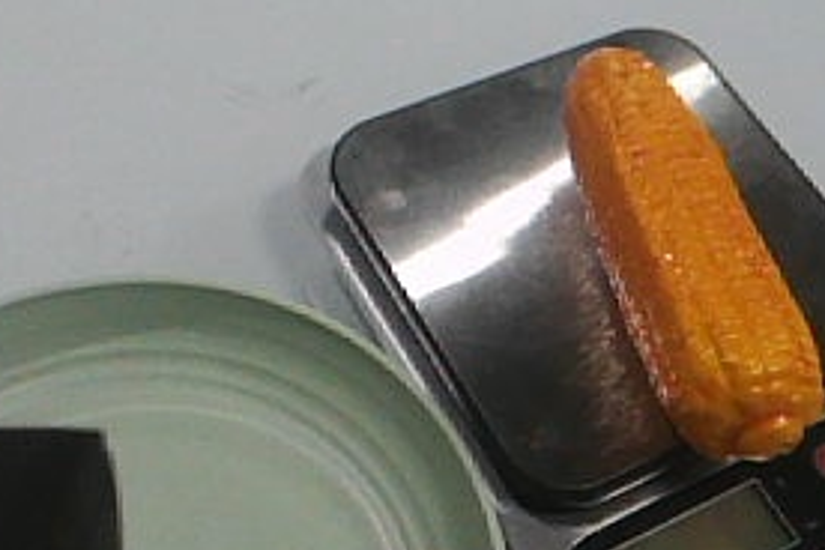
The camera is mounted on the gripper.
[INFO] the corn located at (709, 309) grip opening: 0.041m.
